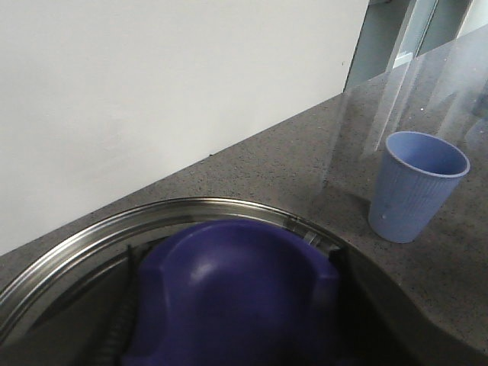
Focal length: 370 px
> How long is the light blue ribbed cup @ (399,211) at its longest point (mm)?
roughly 121 millimeters
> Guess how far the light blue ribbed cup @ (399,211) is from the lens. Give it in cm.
roughly 39.3 centimeters
